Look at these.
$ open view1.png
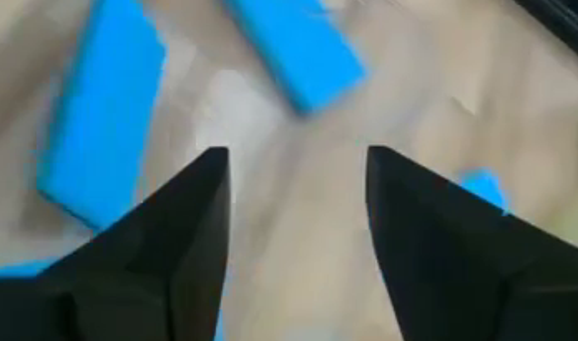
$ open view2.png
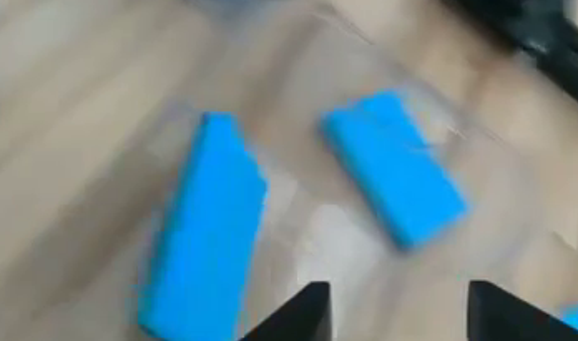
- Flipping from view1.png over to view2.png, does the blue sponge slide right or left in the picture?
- Right
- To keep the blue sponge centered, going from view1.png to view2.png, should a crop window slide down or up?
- Down
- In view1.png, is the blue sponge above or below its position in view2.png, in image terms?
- Above
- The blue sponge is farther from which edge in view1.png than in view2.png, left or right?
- Right
